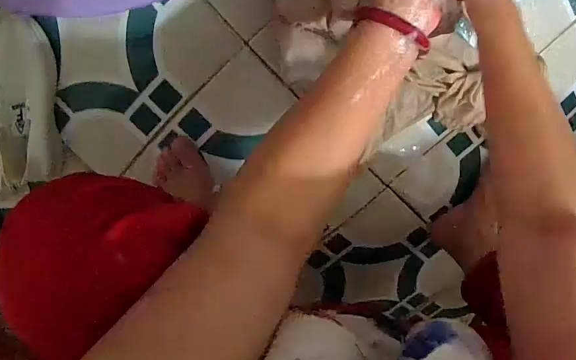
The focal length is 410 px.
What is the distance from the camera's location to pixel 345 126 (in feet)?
0.995

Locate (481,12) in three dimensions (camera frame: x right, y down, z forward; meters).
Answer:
(0.160, -0.139, 0.291)

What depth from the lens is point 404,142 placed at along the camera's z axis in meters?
0.573

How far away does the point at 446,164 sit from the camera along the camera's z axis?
23.49 inches

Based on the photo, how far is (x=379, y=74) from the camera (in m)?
0.305

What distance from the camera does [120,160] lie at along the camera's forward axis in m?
0.543

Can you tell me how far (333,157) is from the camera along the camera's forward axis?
0.307 meters

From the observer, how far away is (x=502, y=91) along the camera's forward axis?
29.6cm

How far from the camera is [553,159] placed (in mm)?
270

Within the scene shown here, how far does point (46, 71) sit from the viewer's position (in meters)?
0.455
